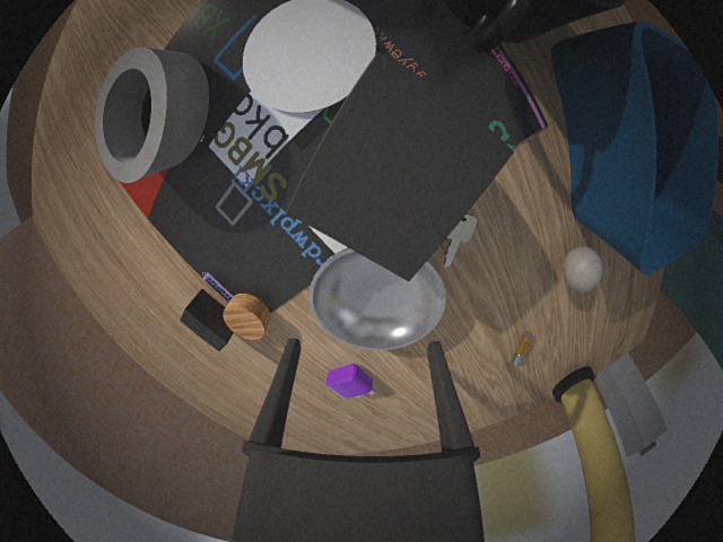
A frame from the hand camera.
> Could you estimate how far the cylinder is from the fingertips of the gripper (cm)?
approximately 14.3 cm
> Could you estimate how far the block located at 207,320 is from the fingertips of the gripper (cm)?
approximately 18.7 cm
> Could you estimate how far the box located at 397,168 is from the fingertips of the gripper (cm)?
approximately 9.9 cm
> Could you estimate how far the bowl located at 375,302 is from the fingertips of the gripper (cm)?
approximately 8.4 cm
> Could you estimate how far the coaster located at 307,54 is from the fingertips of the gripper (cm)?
approximately 19.3 cm
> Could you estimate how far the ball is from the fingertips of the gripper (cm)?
approximately 19.4 cm
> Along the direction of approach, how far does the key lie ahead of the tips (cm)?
approximately 7.6 cm
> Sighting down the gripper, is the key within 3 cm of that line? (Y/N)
N
